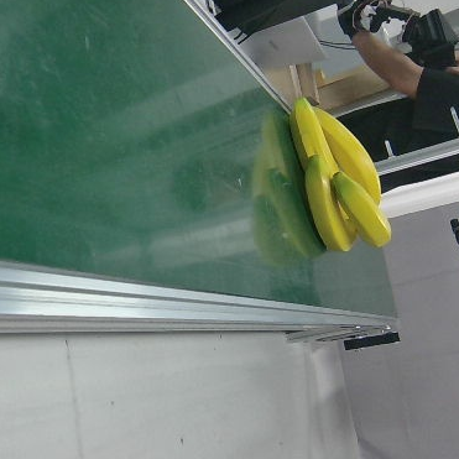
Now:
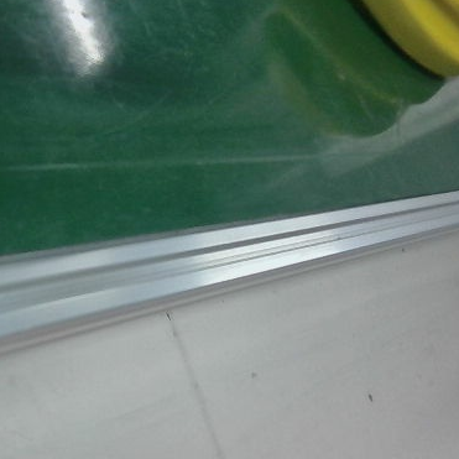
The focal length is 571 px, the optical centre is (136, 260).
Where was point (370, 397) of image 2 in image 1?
[181, 440]
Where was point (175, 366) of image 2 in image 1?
[63, 381]
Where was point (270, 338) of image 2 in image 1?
[127, 378]
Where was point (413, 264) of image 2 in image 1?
[225, 348]
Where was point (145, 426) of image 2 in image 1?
[37, 421]
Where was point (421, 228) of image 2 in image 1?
[262, 319]
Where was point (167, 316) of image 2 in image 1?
[66, 342]
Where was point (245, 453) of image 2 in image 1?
out of view
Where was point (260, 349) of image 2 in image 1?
[119, 384]
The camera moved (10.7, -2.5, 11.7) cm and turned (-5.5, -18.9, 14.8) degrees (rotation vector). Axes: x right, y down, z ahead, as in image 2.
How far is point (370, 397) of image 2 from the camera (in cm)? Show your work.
Same point in image 1: (181, 440)
Lens distortion: small
Without the rotation = (181, 440) rotated by (5.5, 18.9, -14.8) degrees = (420, 352)
Parallax in x = 420 - 370 = 50 px
Pixels from centre = 420 - 136 = 284 px
Depth = (focal length * move right - pixels from centre * move ahead) / parallax = (571 * 10.7 - 284 * 11.7) / 50 = (6109.7 - 3322.8) / 50 = 2786.9 / 50 = 55.7 cm
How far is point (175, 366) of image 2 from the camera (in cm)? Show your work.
Same point in image 1: (63, 381)
Lens distortion: small
Without the rotation = (63, 381) rotated by (5.5, 18.9, -14.8) degrees = (278, 317)
Parallax in x = 278 - 175 = 103 px
Pixels from centre = 278 - 136 = 142 px
Depth = (focal length * move right - pixels from centre * move ahead) / parallax = (571 * 10.7 - 142 * 11.7) / 103 = (6109.7 - 1661.4) / 103 = 4448.3 / 103 = 43.2 cm
